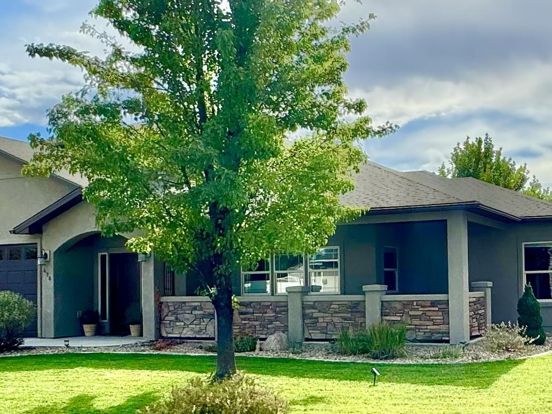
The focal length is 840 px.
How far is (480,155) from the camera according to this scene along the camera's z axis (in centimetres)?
3918

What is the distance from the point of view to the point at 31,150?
2266cm

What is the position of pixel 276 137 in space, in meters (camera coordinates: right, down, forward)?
(0.01, -0.84, 10.14)

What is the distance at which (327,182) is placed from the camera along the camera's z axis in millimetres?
10525

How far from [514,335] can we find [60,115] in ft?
29.3

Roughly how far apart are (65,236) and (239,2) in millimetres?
10534

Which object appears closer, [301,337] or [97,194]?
[97,194]

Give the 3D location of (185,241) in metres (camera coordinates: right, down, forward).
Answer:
(-1.11, 0.42, 10.55)

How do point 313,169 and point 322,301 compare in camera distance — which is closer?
point 313,169

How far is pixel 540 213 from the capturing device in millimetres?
18995

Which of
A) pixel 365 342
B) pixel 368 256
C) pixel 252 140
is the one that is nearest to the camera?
pixel 252 140

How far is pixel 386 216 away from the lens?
16.6 meters

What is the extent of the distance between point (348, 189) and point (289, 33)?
2.17 m

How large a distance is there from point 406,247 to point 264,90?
1066 cm

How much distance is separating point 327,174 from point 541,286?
435 inches

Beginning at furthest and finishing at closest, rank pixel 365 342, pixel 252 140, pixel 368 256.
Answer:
pixel 368 256 → pixel 365 342 → pixel 252 140

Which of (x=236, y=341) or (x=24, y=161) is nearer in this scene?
(x=236, y=341)

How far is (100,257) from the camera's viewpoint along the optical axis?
67.1ft

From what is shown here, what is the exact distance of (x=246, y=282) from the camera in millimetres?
18972

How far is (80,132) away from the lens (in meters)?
10.3

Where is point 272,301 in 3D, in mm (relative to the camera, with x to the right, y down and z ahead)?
(-59, 1919, 17386)

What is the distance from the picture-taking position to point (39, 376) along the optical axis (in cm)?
1287

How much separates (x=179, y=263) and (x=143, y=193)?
4.02 feet
